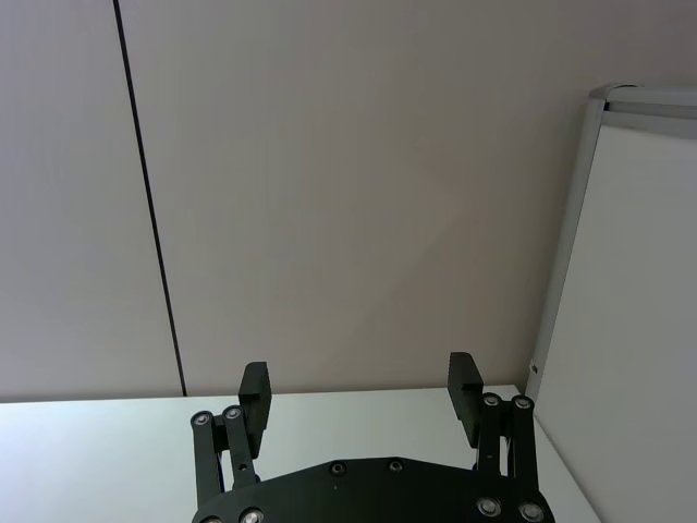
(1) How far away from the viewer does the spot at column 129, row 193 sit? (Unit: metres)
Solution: Approx. 0.437 meters
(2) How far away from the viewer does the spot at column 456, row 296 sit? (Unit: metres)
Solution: Approx. 0.505 meters
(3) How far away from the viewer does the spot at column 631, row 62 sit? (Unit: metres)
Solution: Approx. 0.402 meters
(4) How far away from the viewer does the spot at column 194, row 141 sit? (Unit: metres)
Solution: Approx. 0.419 meters
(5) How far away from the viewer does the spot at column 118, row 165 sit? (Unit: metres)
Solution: Approx. 0.425 meters
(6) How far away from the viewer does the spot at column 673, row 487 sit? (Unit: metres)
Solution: Approx. 0.318 meters
